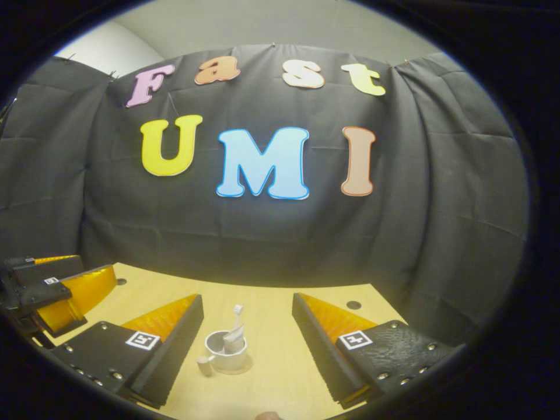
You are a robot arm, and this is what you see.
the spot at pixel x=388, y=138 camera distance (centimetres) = 68.6
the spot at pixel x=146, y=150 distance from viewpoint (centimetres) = 63.7
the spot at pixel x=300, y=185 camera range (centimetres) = 69.7
